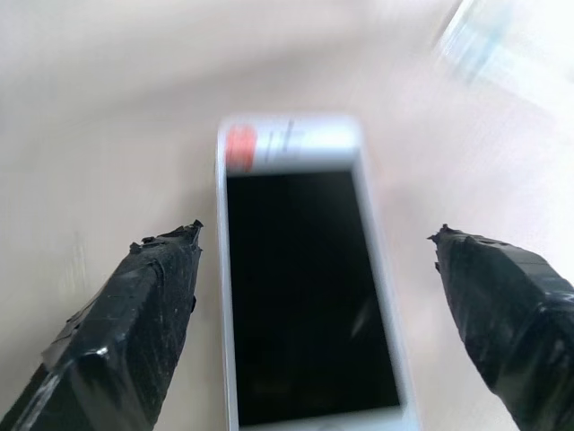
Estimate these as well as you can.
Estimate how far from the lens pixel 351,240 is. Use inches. 5.2 in
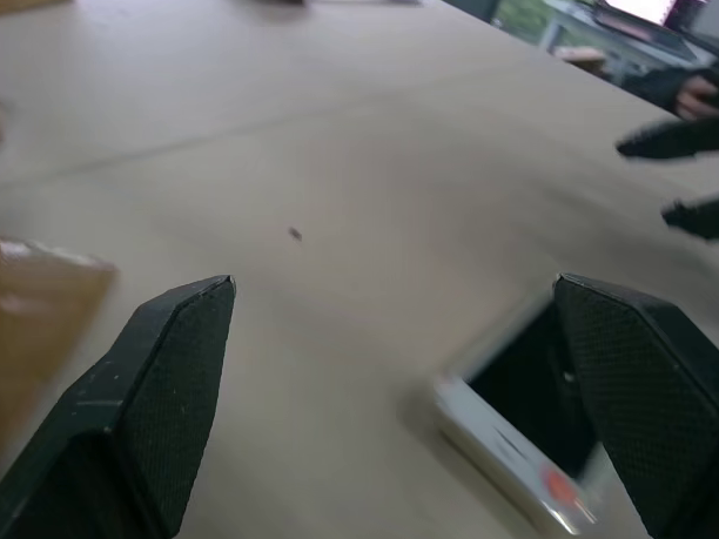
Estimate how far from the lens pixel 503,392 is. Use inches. 6.7 in
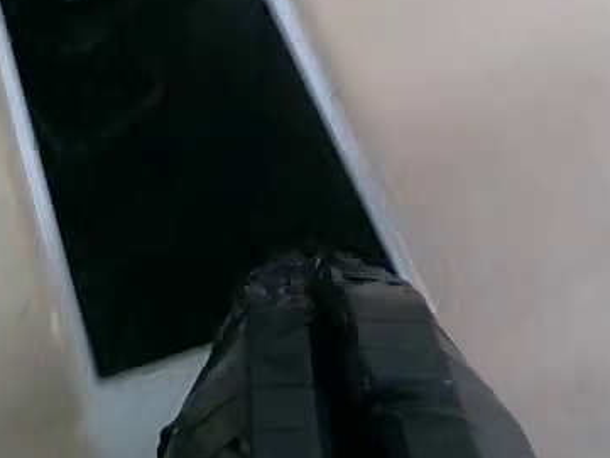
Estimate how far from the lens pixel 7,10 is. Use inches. 4.6 in
